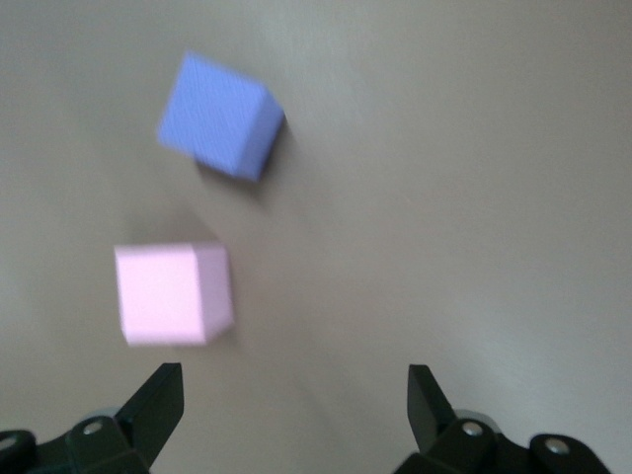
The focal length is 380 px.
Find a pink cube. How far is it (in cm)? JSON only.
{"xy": [173, 293], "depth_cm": 26.5}
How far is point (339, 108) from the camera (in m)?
0.302
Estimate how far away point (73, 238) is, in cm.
33.5
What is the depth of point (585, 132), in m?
0.285
